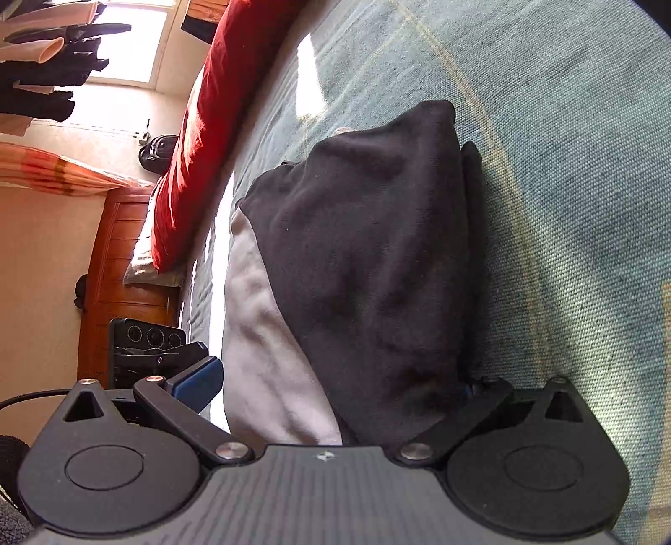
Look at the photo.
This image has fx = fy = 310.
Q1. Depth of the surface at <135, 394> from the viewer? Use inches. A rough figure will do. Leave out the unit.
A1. 3

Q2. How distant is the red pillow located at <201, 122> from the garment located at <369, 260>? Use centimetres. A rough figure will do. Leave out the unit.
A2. 69

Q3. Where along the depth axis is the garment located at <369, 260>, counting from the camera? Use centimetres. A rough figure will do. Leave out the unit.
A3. 12

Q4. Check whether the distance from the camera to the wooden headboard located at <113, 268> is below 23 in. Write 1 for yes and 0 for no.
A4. 0

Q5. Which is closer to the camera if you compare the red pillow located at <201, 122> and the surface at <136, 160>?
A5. red pillow located at <201, 122>

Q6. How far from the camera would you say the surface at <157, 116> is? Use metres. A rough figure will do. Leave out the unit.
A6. 1.96

